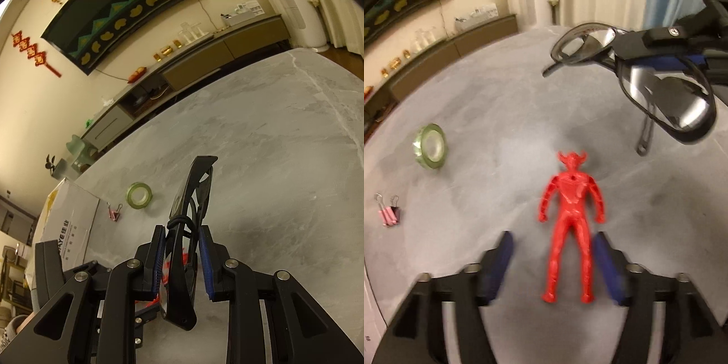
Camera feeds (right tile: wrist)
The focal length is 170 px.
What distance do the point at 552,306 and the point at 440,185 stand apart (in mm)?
141

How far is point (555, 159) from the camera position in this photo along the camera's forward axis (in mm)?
141

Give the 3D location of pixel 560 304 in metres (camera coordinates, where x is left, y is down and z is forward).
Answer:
(-0.009, 0.081, 0.093)

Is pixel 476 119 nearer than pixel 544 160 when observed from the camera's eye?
No

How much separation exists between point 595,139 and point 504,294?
0.146m

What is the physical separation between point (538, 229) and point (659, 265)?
9.5 cm

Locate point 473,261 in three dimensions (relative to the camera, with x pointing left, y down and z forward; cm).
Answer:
(5.5, 5.9, 11.1)

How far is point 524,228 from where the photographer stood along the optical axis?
0.391 feet

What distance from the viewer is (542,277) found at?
10.3 centimetres

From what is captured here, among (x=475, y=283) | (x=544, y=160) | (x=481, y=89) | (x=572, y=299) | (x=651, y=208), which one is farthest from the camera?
(x=481, y=89)

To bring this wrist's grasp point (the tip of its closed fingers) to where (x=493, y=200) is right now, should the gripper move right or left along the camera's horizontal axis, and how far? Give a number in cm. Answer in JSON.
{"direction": "left", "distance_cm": 4.6}

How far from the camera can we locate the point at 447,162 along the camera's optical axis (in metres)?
0.154

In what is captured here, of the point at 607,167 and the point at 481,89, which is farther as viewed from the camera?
the point at 481,89

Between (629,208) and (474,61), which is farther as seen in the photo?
(474,61)

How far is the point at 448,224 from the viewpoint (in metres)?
0.126

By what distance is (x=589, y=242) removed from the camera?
0.103 meters

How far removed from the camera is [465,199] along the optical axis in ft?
0.440

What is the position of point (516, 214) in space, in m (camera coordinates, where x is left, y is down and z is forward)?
(0.022, 0.024, 0.124)

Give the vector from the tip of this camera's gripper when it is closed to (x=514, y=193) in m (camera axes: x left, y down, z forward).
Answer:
(0.030, -0.032, 0.003)

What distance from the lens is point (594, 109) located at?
165 mm

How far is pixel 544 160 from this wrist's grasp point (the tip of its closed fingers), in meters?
0.060

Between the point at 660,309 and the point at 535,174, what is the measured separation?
0.146m

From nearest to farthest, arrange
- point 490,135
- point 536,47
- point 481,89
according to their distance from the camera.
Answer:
point 490,135, point 481,89, point 536,47

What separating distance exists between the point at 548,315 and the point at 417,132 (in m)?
0.269

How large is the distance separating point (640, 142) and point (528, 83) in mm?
156

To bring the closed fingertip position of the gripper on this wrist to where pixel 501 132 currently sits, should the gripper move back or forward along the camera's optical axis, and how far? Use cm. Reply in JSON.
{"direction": "forward", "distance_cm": 3.4}

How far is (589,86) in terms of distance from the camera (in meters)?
0.185
